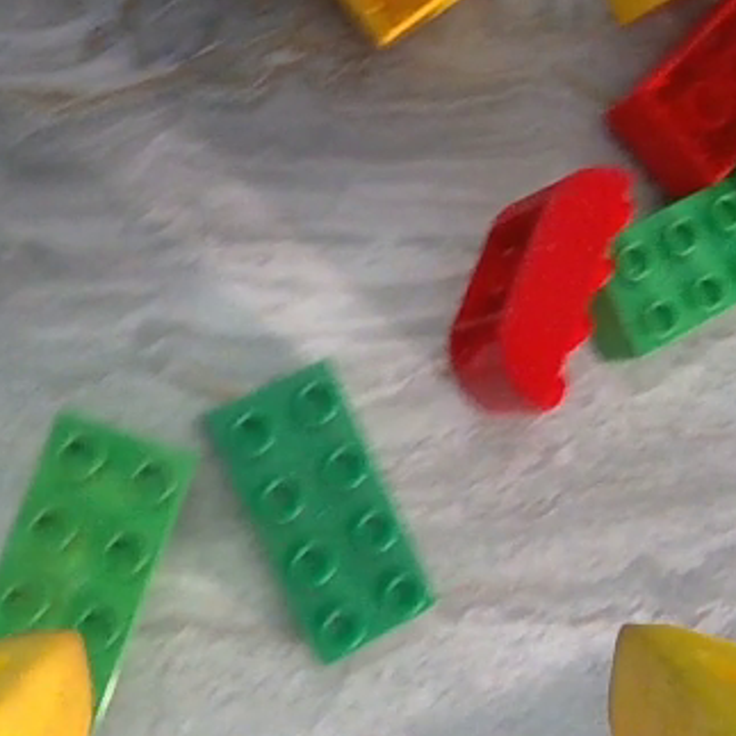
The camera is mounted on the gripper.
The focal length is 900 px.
Question: If the wrist camera were rolled a half turn about its viewing axis before the shot, which side of the long green brick at pixel column 290, row 445 would the red lego at pixel column 543, row 267 appear on, left or right?
Answer: left

Question: Listing them left to right as the camera sees them, which should I name first, the red lego at pixel column 543, row 267 or the long green brick at pixel column 290, row 445?
Answer: the long green brick

Question: Suppose the image is rotated 180 degrees. Which of the long green brick at pixel column 290, row 445 or the red lego at pixel column 543, row 267 would end up nearer the top edge?
Answer: the long green brick

Question: Moving your eyes upward from the bottom of the picture, which do you hit first: the long green brick at pixel column 290, row 445 or the red lego at pixel column 543, row 267?
Answer: the long green brick

